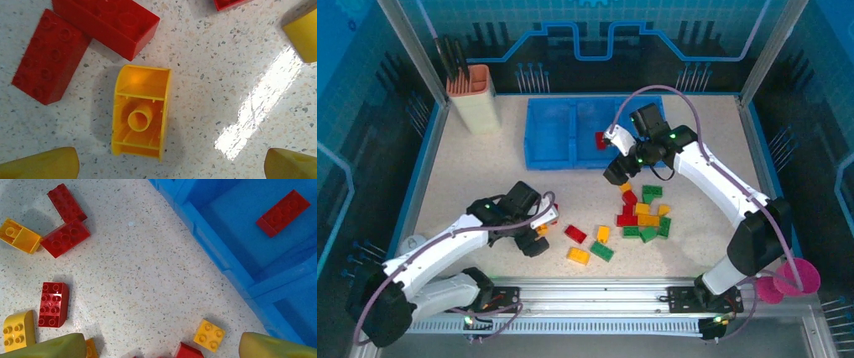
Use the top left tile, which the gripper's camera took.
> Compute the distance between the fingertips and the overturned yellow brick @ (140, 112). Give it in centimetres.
3.7
